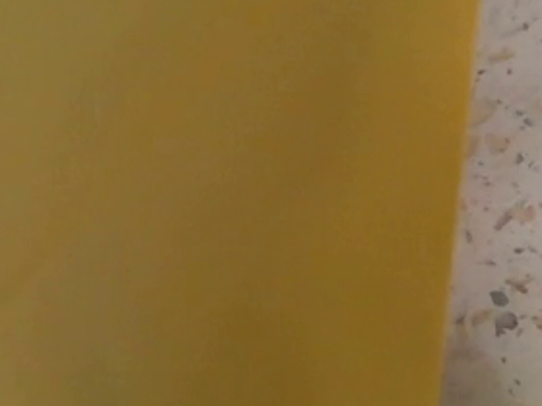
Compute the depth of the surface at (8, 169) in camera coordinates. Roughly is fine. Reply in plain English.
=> The surface at (8, 169) has a depth from the camera of 11 centimeters.
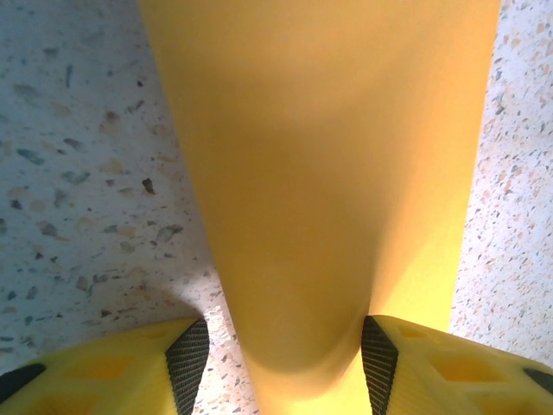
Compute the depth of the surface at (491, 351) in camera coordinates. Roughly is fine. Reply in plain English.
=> The surface at (491, 351) has a depth from the camera of 7 centimeters.
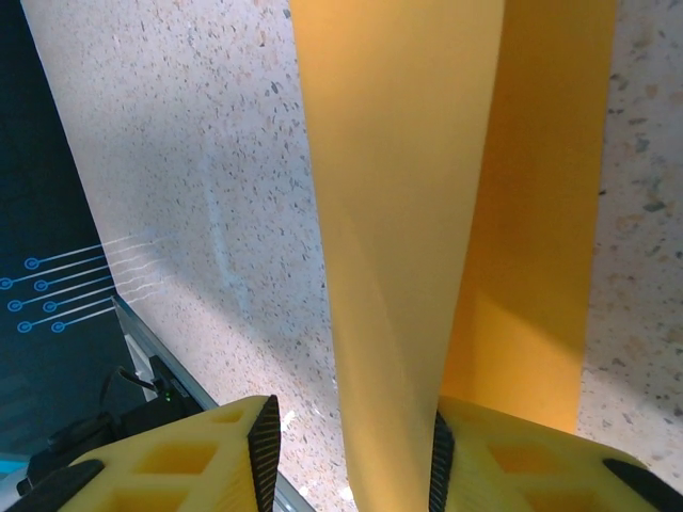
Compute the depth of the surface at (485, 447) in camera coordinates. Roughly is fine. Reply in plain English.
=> The surface at (485, 447) has a depth from the camera of 7 centimeters.
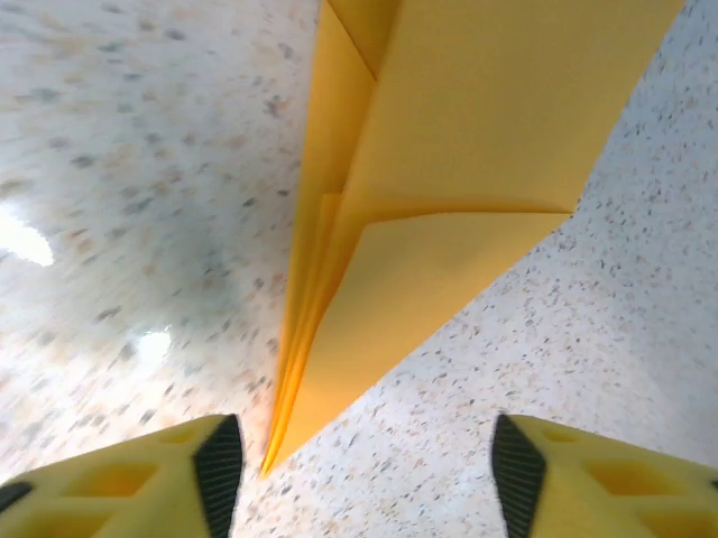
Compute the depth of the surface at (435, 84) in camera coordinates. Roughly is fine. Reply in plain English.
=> The surface at (435, 84) has a depth from the camera of 10 centimeters.
